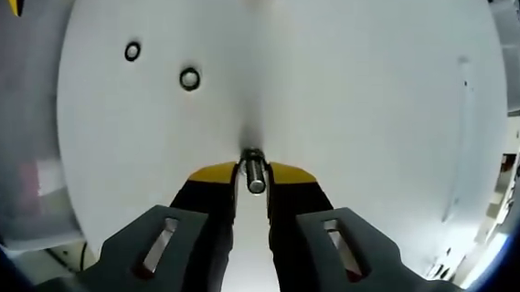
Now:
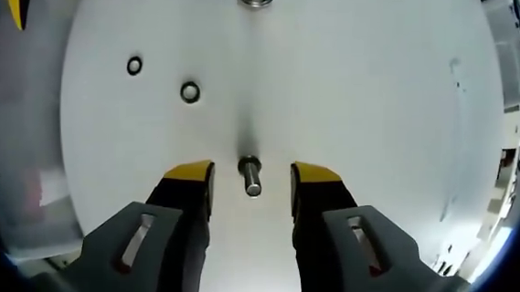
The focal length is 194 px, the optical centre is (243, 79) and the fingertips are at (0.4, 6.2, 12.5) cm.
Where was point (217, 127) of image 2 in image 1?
[218, 117]
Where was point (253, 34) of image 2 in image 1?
[258, 20]
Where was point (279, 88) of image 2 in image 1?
[284, 78]
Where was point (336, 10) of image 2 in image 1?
out of view
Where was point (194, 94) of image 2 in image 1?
[194, 81]
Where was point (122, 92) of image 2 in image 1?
[119, 79]
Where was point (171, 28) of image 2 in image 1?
[172, 13]
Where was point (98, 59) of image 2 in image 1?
[96, 45]
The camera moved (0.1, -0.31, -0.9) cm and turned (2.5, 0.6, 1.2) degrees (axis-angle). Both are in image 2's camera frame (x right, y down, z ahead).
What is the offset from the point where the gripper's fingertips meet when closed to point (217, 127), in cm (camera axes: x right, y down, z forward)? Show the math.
Match in image 1: (218, 117)
Lens distortion: small
With the camera's turn undone = (218, 117) rotated by (-2.5, -0.6, -1.2) degrees = (217, 126)
Parallax in y = 126 - 127 = -1 px, too small to triangulate
Depth by eye ≈ 15.7 cm
Right of the camera = (x - centre x) · depth / focal length = (217 - 243) · 15.7 / 194 = -2.1 cm
Down from the camera = (y - centre y) · depth / focal length = (127 - 79) · 15.7 / 194 = 3.9 cm
From the fingertips = (right, down, depth) - fingertips = (-2.1, 3.9, 15.7) - (0.4, 6.2, 12.5) = (-2.5, -2.3, 3.2) cm
If I closed now, would that point be between the fingertips? no
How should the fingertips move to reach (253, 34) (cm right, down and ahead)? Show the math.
Match in image 1: (258, 20)
Lens distortion: small
With the camera's turn undone = (258, 20) rotated by (-2.5, -0.6, -1.2) degrees = (255, 29)
Parallax in y = 29 - 34 = -5 px, too small to triangulate
Depth by eye ≈ 17.3 cm
Right of the camera ≈ 0.9 cm
Down from the camera ≈ -4.2 cm
From the fingertips = (right, down, depth) - fingertips = (0.9, -4.2, 17.3) - (0.4, 6.2, 12.5) = (0.5, -10.4, 4.8) cm
If I closed now, would that point be between the fingertips? no
